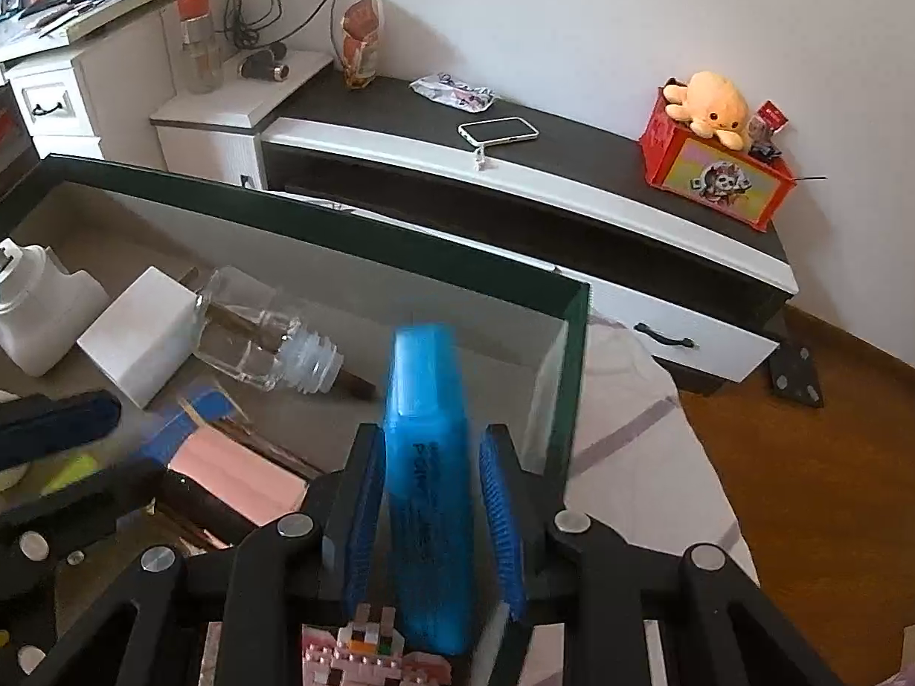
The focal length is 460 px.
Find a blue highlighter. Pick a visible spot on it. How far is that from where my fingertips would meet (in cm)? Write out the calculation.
Where the fingertips would meet: pixel (433, 451), depth ≈ 12.9 cm
Blue highlighter: pixel (426, 483), depth ≈ 9.9 cm
Forward = object depth − fingertip depth = 9.9 − 12.9 = -3.0 cm
Right of the fingertips ≈ -0.2 cm
Down from the fingertips ≈ -0.1 cm
Total distance = √(forward² + right² + down²) = √((-3.0)² + (-0.2)² + (-0.1)²) = 3.0 cm
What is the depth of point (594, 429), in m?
0.17
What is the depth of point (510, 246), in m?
0.85
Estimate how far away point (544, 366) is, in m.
0.17
